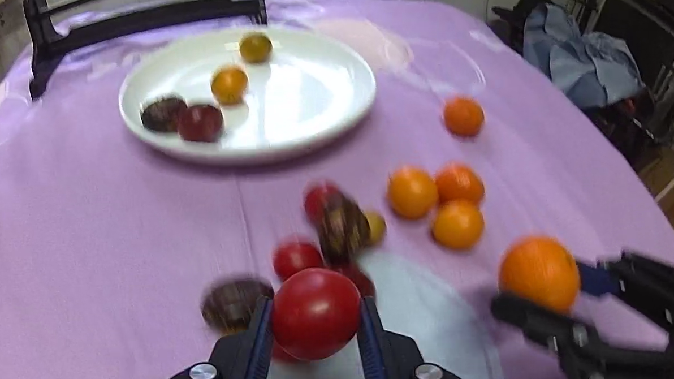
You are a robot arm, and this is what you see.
Looking at the picture, what's the actual width of the red tomato at (315, 313)?
Roughly 2.8 cm.
Based on this photo, what's the distance between the red tomato at (315, 313) and the dark red fruit at (201, 123)?
I'd say 20.8 cm.
Order the dark red fruit at (201, 123) and the red tomato at (315, 313) by distance to the camera: which is closest?
The red tomato is closest.
